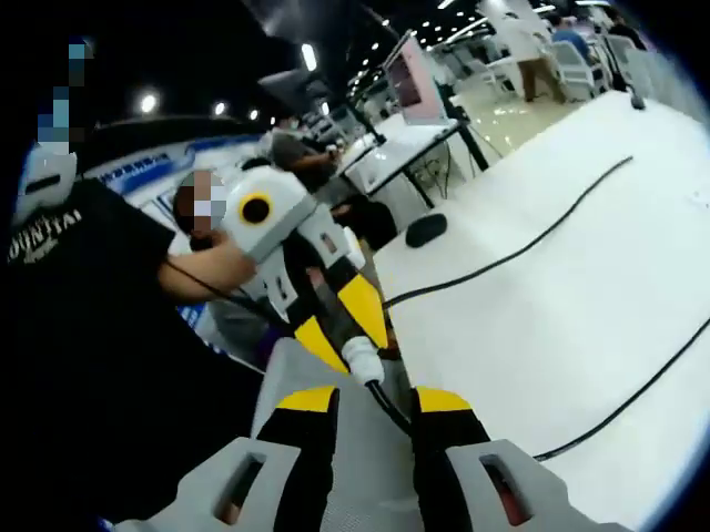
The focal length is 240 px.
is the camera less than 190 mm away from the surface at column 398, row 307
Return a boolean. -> False
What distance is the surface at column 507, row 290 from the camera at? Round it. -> 28 cm.
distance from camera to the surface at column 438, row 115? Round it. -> 42 cm.
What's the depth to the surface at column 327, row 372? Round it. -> 30 cm.
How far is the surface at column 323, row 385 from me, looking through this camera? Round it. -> 29 cm.
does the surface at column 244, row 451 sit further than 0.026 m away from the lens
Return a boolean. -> True
